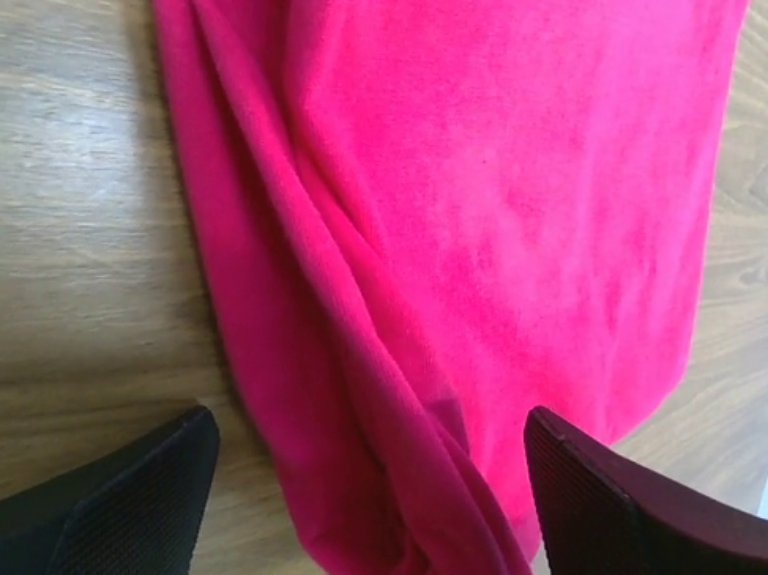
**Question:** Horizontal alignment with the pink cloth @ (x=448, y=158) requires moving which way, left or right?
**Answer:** right

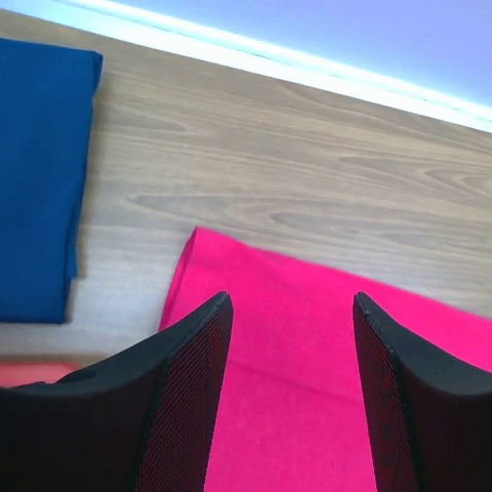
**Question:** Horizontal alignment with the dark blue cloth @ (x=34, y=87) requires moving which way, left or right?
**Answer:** left

